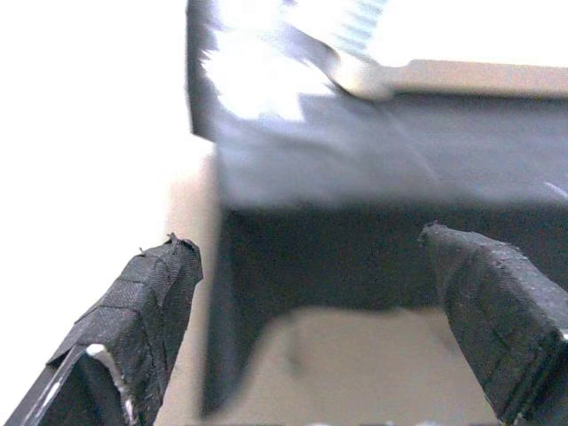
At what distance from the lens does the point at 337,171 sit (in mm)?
236

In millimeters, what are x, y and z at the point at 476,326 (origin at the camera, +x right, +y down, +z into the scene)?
(42, 25, 79)

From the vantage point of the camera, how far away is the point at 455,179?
255 millimetres

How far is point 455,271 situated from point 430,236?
0.017m

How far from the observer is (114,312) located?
64mm

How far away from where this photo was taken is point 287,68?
315 mm

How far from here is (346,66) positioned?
313 mm

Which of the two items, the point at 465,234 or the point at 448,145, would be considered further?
the point at 448,145

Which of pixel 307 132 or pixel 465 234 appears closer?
pixel 465 234

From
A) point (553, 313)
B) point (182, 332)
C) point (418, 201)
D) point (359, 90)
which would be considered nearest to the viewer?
point (553, 313)

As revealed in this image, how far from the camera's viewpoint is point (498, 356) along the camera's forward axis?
0.237ft

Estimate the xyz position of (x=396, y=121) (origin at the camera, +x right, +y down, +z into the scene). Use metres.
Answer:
(0.088, -0.076, 0.290)

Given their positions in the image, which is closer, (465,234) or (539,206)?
(465,234)

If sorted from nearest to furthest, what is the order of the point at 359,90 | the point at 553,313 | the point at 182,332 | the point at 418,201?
1. the point at 553,313
2. the point at 182,332
3. the point at 418,201
4. the point at 359,90

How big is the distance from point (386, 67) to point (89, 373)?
0.324 meters

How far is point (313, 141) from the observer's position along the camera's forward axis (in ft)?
0.832

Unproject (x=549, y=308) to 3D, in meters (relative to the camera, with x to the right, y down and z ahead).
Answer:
(0.046, 0.016, 0.062)

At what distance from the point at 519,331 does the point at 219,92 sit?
0.257 metres

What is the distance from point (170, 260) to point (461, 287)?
0.069 metres

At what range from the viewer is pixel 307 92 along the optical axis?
0.970 feet

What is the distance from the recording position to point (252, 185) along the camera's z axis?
212 mm

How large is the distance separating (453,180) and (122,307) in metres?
0.243
